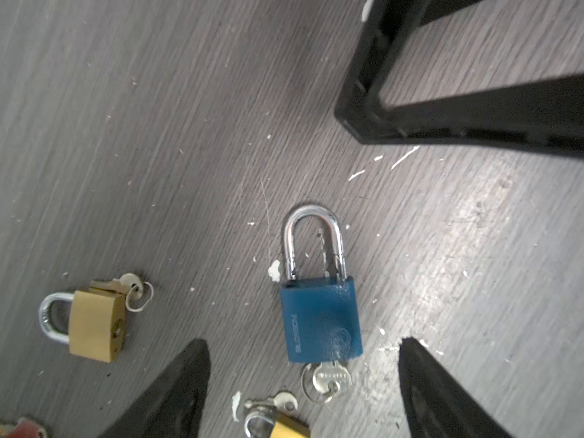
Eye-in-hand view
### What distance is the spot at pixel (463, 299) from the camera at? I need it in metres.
It's 0.133 m away.

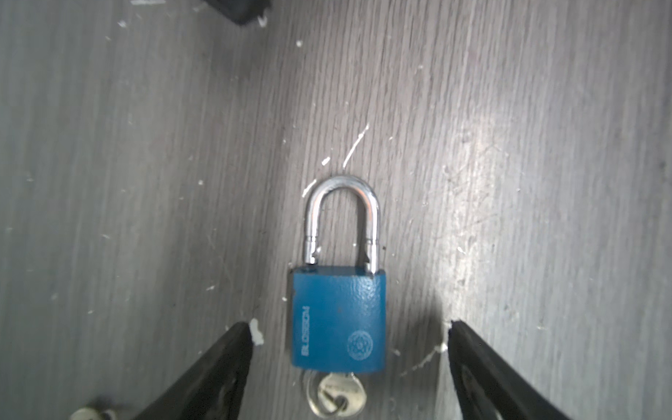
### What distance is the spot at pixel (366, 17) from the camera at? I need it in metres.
It's 0.106 m away.

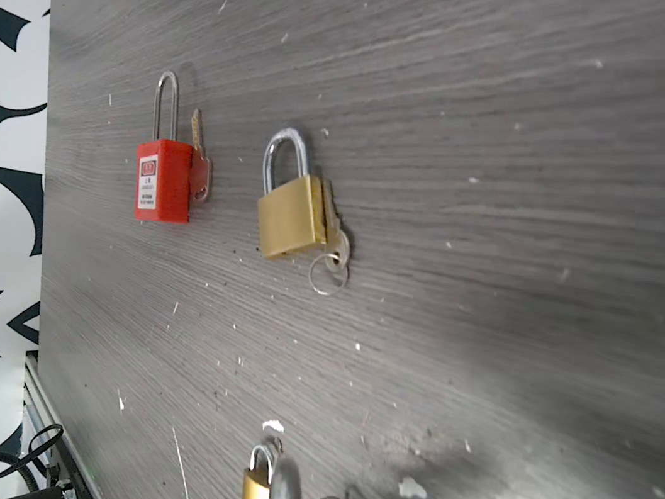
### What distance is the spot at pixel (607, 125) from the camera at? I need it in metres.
It's 0.117 m away.

